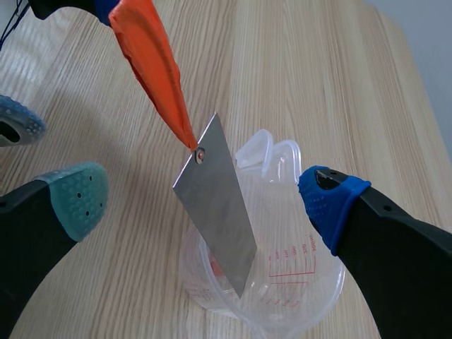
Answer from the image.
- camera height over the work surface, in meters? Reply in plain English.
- The lens's height over the work surface is 0.223 meters.
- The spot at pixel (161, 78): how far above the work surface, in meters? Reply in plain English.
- The spot at pixel (161, 78) is 0.153 meters above the work surface.
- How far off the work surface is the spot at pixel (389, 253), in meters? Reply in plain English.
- The spot at pixel (389, 253) is 0.167 meters above the work surface.
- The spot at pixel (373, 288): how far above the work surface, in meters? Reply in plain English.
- Measured up from the work surface, the spot at pixel (373, 288) is at 0.156 meters.
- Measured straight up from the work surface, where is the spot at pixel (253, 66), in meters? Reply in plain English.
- The spot at pixel (253, 66) is 0.000 meters above the work surface.
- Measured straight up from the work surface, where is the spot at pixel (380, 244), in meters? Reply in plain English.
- Measured up from the work surface, the spot at pixel (380, 244) is at 0.165 meters.
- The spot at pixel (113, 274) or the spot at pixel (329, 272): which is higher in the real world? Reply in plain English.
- Of the spot at pixel (113, 274) and the spot at pixel (329, 272), the spot at pixel (329, 272) is higher.
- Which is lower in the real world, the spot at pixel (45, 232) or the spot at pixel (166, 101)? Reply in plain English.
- Of the spot at pixel (45, 232) and the spot at pixel (166, 101), the spot at pixel (45, 232) is lower.
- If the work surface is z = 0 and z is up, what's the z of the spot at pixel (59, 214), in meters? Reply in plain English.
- Relative to the work surface, the height of the spot at pixel (59, 214) is 0.120 meters.
